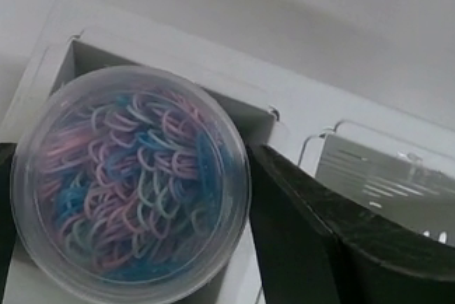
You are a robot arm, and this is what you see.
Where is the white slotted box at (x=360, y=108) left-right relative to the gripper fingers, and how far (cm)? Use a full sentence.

To line the gripper up with the white slotted box at (x=360, y=108), it needs to move 7.8 cm to the right.

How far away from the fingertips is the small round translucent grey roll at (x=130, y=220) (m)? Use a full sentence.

The small round translucent grey roll at (x=130, y=220) is located 0.020 m from the end effector's fingertips.

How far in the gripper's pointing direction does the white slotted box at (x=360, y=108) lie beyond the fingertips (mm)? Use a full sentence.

Projected onto the approach axis, the distance from the fingertips to the white slotted box at (x=360, y=108) comes to 34 mm.

